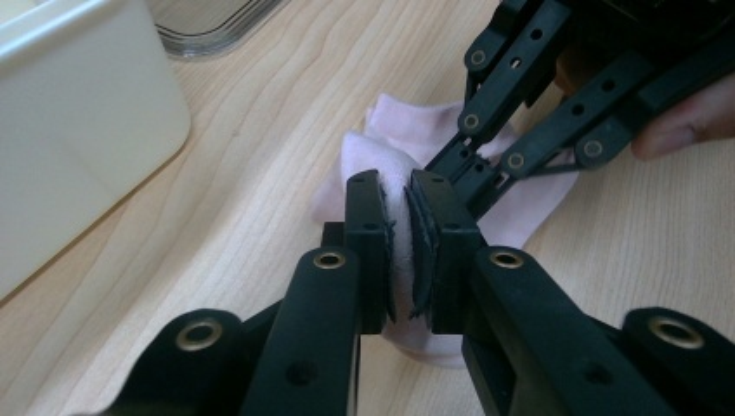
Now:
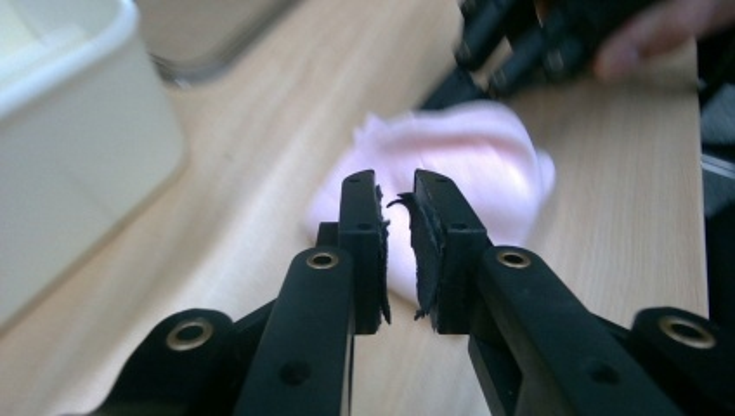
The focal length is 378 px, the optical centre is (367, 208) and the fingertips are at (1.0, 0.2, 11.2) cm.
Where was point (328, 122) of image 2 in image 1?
[341, 100]
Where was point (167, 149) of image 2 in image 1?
[170, 122]
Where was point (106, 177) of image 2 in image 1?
[104, 147]
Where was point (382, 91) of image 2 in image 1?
[399, 68]
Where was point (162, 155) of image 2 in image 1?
[164, 126]
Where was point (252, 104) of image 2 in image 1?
[260, 78]
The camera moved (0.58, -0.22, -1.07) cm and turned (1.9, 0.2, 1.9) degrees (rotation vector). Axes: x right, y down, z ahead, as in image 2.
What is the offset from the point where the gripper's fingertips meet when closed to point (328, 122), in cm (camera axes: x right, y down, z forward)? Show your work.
In image 1: (341, 100)
Lens distortion: small
With the camera's turn undone = (341, 100) rotated by (-1.9, -0.2, -1.9) degrees = (337, 114)
Disparity in x = 337 − 328 = 9 px, too small to triangulate
Estimated depth ≈ 21.5 cm
Right of the camera = (x − centre x) × depth ÷ focal length = (328 − 367) × 21.5 ÷ 378 = -2.2 cm
Down from the camera = (y − centre y) × depth ÷ focal length = (122 − 208) × 21.5 ÷ 378 = -4.9 cm
From the fingertips = (right, down, depth) − fingertips = (-2.2, -4.9, 21.5) − (1.0, 0.2, 11.2) = (-3.2, -5.1, 10.3) cm
Between the fingers? no
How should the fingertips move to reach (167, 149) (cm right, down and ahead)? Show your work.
In image 1: (170, 122)
Lens distortion: small
With the camera's turn undone = (170, 122) rotated by (-1.9, -0.2, -1.9) degrees = (167, 141)
Disparity in y = 141 − 149 = -8 px, too small to triangulate
Estimated depth ≈ 17.6 cm
Right of the camera = (x − centre x) × depth ÷ focal length = (167 − 367) × 17.6 ÷ 378 = -9.3 cm
Down from the camera = (y − centre y) × depth ÷ focal length = (149 − 208) × 17.6 ÷ 378 = -2.7 cm
From the fingertips = (right, down, depth) − fingertips = (-9.3, -2.7, 17.6) − (1.0, 0.2, 11.2) = (-10.3, -2.9, 6.4) cm
Between the fingers? no
